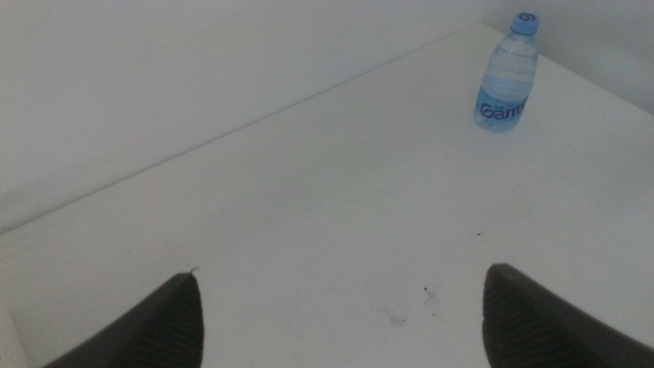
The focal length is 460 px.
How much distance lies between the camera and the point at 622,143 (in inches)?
25.30

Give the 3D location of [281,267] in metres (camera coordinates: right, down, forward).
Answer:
(-0.053, 0.096, 0.533)

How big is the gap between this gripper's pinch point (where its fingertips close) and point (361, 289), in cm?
40.0

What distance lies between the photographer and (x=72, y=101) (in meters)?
0.53

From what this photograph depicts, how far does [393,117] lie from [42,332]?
52.7 centimetres

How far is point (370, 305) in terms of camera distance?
0.50 meters

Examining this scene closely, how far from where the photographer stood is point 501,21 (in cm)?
92.4

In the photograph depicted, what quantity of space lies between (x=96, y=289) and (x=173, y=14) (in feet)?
1.07

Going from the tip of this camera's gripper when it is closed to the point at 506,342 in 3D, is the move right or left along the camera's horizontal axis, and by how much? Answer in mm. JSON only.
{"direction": "right", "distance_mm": 36}

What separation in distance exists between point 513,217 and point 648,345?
18.6 cm

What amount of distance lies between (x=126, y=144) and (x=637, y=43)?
2.740 feet

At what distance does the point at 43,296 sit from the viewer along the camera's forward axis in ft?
1.71

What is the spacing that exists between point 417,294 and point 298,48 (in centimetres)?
38.8

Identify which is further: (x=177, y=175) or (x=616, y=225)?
(x=177, y=175)

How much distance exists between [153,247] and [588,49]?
33.02 inches

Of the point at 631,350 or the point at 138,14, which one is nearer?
the point at 631,350

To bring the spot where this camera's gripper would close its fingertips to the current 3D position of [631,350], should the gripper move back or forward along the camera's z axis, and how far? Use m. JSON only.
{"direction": "back", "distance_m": 0.044}

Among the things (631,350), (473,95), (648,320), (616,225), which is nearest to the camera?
(631,350)

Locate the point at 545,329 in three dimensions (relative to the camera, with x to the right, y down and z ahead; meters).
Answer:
(0.041, 0.028, 0.088)

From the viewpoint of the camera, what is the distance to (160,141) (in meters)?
0.64

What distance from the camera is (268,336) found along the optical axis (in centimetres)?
47.7

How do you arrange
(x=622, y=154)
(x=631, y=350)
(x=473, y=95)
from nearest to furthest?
(x=631, y=350), (x=622, y=154), (x=473, y=95)

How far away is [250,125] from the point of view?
2.319 ft

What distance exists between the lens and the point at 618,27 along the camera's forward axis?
2.645 feet

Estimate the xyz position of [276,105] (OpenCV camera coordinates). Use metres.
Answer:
(-0.079, -0.122, 0.721)

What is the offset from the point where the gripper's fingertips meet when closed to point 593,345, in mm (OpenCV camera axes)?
(40, -4, -42)

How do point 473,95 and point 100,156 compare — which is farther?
point 473,95
